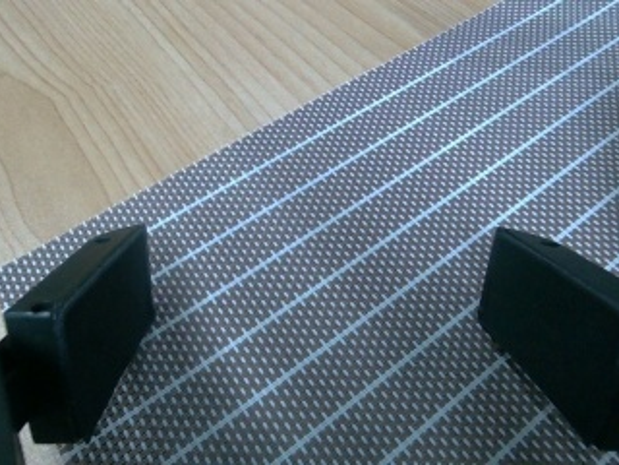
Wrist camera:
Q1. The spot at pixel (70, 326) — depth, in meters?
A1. 0.059 m

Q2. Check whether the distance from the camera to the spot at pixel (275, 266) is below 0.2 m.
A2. Yes

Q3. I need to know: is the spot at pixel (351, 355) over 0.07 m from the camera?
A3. Yes

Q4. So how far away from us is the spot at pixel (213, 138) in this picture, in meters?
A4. 0.128 m

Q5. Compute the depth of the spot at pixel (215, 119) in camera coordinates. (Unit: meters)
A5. 0.131 m

